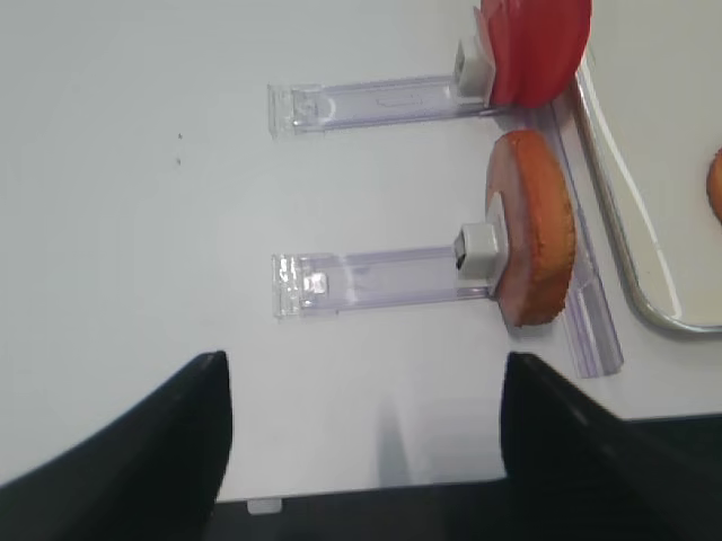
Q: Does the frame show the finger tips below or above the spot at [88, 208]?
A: below
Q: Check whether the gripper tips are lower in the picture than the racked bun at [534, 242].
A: yes
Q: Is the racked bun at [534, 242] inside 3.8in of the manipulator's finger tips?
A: no
